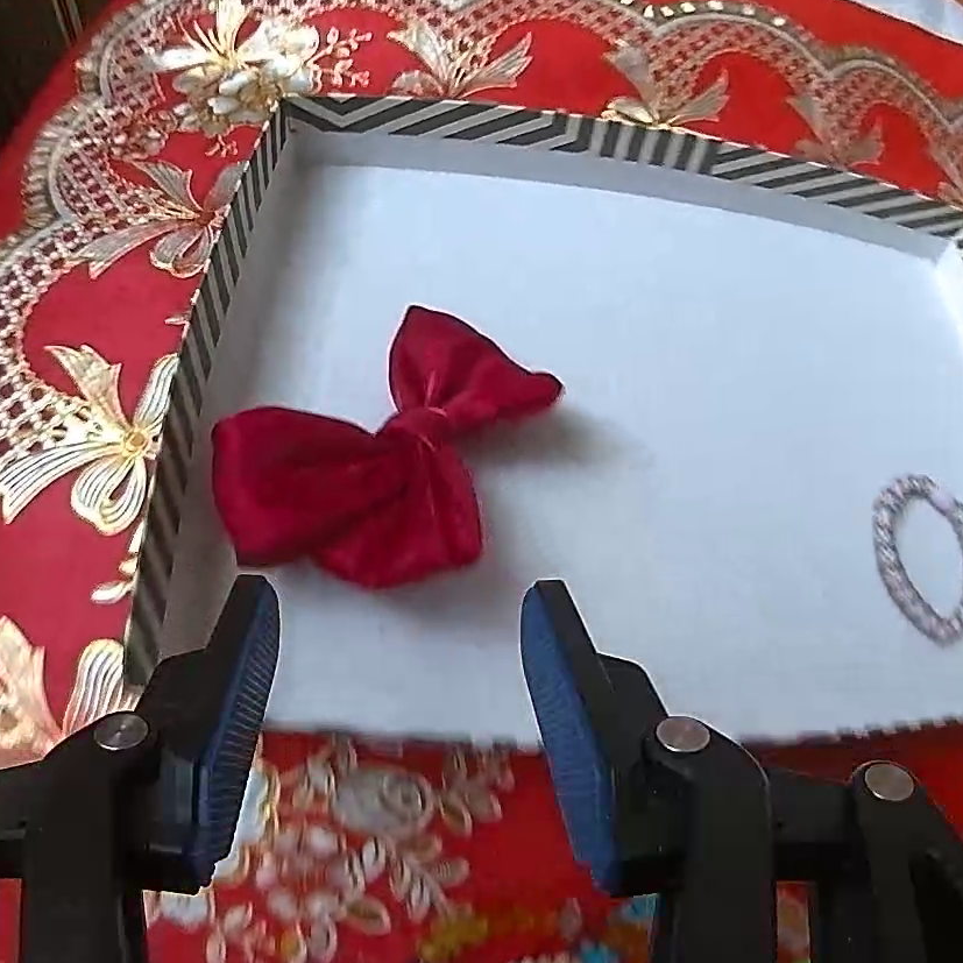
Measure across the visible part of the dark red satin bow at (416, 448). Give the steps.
Real size ≈ 10.3 cm
Edge pixels: (238, 555), (545, 373)
Apparent size = √((545 − 238)² + (555 − 373)²) = 357 px
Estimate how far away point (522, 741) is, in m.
0.18
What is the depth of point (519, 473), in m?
0.22
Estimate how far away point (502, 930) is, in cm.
15.7
